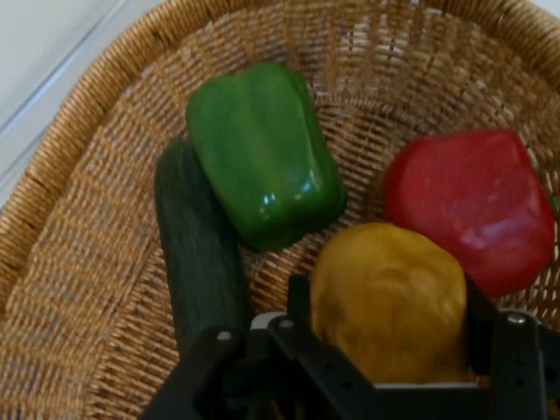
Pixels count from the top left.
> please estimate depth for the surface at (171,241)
That's 29.1 cm.
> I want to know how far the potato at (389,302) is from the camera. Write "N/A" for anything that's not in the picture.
The depth is 15.0 cm.
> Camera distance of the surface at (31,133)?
Approximately 38.8 cm.
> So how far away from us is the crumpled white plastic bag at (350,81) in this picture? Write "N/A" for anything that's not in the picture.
N/A
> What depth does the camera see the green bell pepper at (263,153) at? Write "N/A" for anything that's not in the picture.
26.5 cm.
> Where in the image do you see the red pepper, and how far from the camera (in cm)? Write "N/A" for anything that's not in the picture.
(472,206), 22.3 cm
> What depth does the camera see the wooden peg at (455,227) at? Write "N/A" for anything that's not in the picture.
N/A
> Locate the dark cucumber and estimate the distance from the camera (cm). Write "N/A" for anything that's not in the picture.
(202,254), 28.2 cm
